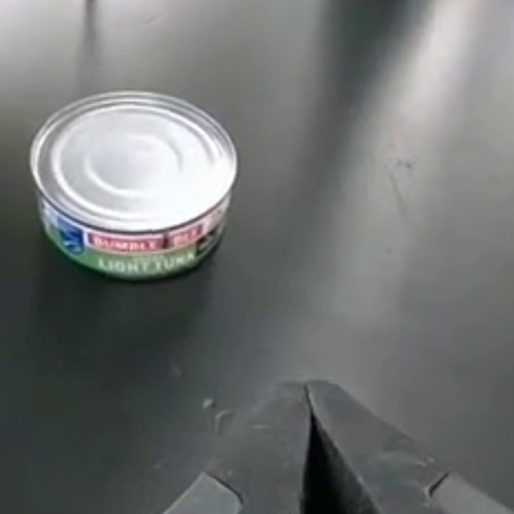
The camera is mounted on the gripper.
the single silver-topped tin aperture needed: 79 mm.
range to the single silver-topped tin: 299 mm.
